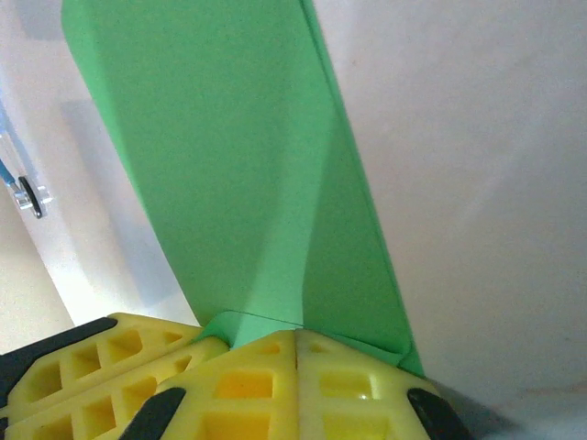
So is point 459,119 further from the camera than 4 inches, would you say? Return a boolean.
false
Please determine whether point 227,225 is closer to the camera than point 378,75. Return a boolean.
false
Between point 412,340 and point 16,283, how much farther out is the latter? Don't use digits.
twenty inches
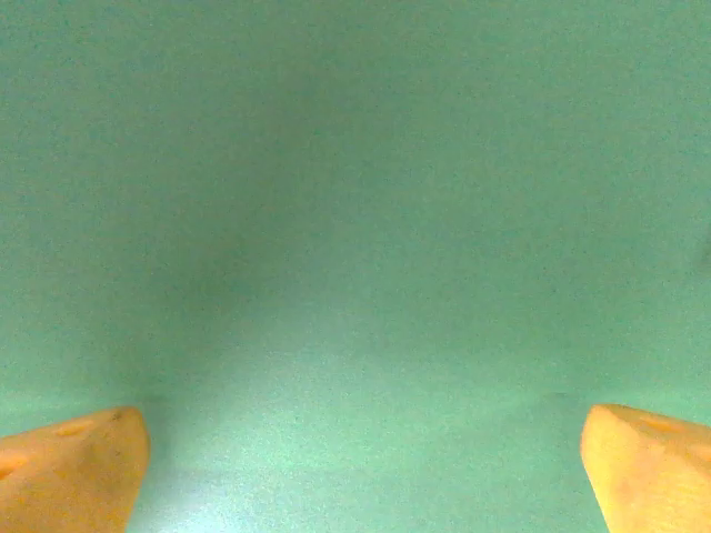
So is point 544,268 further from the camera than 2.1 inches, would you say? Return a boolean.
true
Please determine whether point 31,159 is closer to the camera than point 378,513. Return a boolean.
true
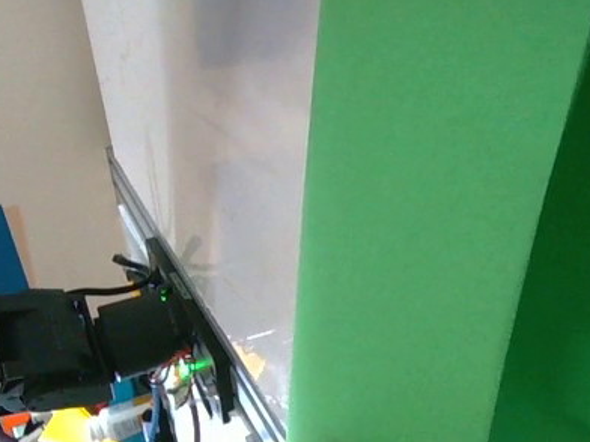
So is point 106,133 further from the camera than 20 inches, would you say? Return a boolean.
true
Please determine whether point 322,166 is closer to the camera than point 229,87. Return a boolean.
true
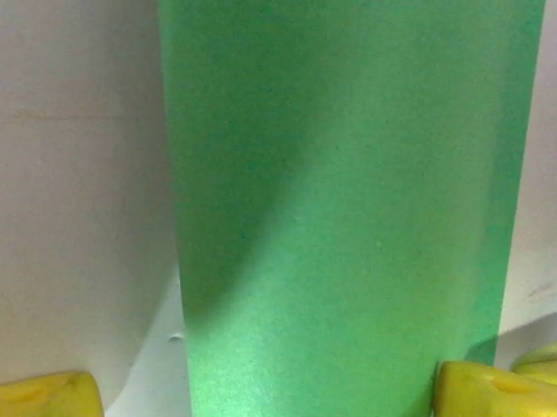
So is point 488,333 further from the camera than 13 inches, would you say? Return a boolean.
false
